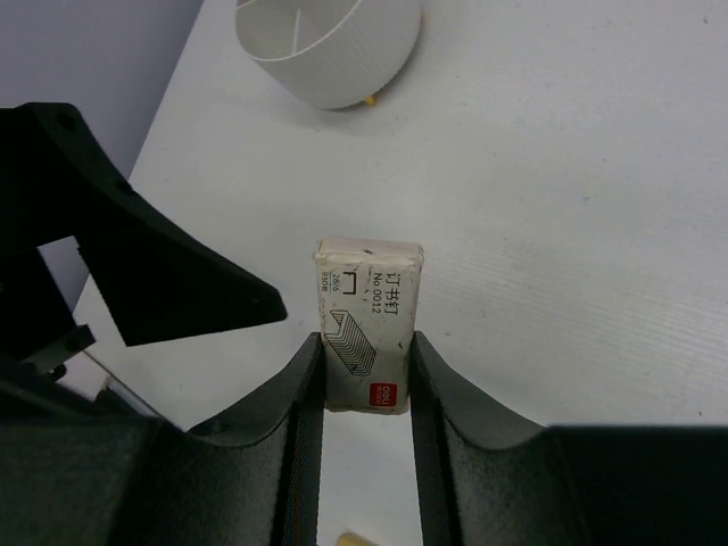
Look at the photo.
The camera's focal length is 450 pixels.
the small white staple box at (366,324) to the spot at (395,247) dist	2.4 centimetres
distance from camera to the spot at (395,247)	12.9 centimetres
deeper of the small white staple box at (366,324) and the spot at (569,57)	The spot at (569,57)
